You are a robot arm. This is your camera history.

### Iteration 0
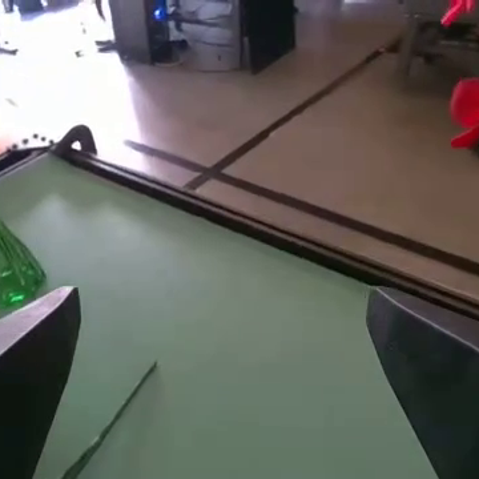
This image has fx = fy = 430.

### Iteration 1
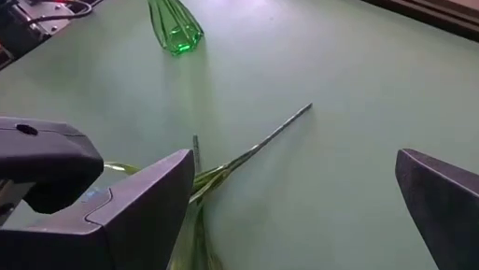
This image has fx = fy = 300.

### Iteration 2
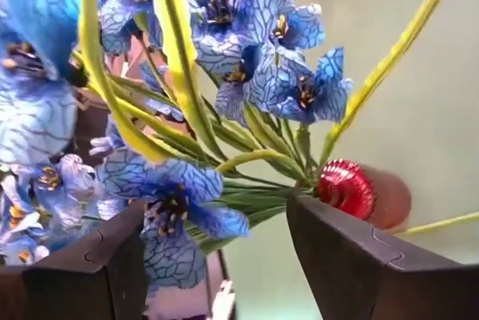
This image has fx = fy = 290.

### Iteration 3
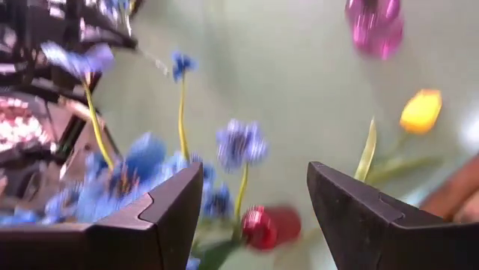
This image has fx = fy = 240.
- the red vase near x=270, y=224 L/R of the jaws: right
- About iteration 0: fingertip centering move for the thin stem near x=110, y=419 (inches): 3.0 left and 8.0 down
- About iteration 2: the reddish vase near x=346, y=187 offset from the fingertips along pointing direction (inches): 4.1
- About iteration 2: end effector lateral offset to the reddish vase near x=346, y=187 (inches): 3.9 right
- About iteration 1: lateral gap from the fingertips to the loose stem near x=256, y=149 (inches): 1.2 left
